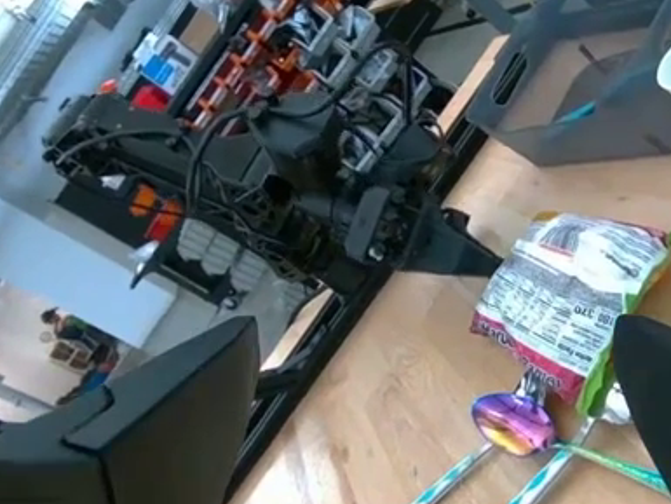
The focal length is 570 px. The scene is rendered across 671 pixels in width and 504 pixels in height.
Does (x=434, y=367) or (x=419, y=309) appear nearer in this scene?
(x=434, y=367)

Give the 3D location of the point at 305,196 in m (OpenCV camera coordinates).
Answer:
(-0.024, -0.048, 0.489)

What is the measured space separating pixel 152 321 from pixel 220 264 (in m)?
2.585

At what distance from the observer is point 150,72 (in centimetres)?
213.5

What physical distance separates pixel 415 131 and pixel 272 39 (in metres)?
1.807

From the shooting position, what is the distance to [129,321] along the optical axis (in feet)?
16.685

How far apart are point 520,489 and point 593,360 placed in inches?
3.60

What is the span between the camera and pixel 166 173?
575 mm

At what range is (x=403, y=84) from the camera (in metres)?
2.175

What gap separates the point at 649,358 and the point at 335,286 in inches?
22.37

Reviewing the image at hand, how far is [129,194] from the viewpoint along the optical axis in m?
2.682

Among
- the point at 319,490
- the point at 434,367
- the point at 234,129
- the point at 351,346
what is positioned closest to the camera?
the point at 434,367

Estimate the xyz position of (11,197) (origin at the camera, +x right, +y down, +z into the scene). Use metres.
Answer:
(-2.623, -0.442, 4.764)

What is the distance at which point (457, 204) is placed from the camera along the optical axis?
612 millimetres

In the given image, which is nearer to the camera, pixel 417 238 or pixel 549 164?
pixel 417 238

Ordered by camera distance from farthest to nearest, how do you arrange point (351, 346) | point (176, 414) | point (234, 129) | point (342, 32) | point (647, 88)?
point (342, 32), point (351, 346), point (234, 129), point (647, 88), point (176, 414)

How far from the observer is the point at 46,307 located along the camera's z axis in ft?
15.990

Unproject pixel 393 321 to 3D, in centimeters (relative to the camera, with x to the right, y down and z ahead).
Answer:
(6.2, 7.3, 59.5)

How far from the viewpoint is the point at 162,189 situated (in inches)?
23.60

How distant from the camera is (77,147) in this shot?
568 millimetres

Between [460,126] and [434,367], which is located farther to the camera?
[460,126]

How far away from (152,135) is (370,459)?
361mm

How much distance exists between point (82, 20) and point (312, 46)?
3.336m
